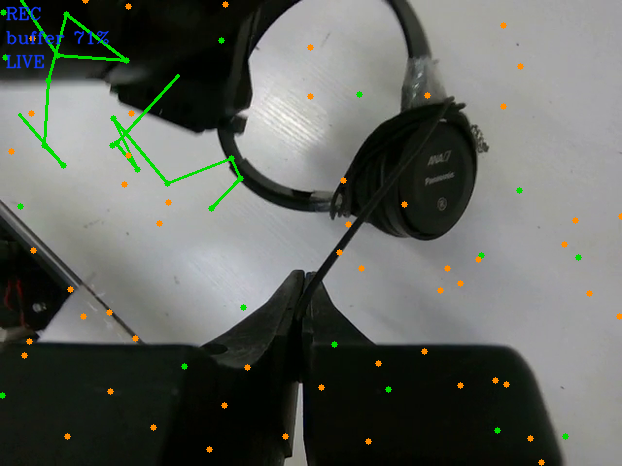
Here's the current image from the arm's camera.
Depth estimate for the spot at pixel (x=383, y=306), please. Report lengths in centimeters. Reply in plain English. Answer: The camera sees the spot at pixel (x=383, y=306) at a depth of 37 centimetres.
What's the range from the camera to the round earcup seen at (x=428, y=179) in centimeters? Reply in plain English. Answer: Seen from the camera, the round earcup seen at (x=428, y=179) lies at a depth of 22 centimetres.
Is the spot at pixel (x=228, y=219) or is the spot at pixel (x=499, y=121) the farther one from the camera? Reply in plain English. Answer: For the spot at pixel (x=228, y=219) versus the spot at pixel (x=499, y=121), the deeper object is the spot at pixel (x=228, y=219).
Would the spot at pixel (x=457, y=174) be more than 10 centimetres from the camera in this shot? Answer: yes
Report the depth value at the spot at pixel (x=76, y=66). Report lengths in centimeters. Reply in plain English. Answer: Along the camera's viewing axis, the spot at pixel (x=76, y=66) is 11 centimetres out.
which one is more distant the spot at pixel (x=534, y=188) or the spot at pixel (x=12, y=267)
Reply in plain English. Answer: Seen from the camera, of the spot at pixel (x=534, y=188) and the spot at pixel (x=12, y=267) the further one is the spot at pixel (x=12, y=267).
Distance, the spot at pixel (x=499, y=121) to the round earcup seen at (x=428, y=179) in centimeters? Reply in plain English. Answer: The spot at pixel (x=499, y=121) and the round earcup seen at (x=428, y=179) are 16 centimetres apart.
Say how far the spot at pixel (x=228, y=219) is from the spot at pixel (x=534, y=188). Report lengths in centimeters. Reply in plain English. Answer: A string stretched from the spot at pixel (x=228, y=219) to the spot at pixel (x=534, y=188) would measure 29 centimetres.
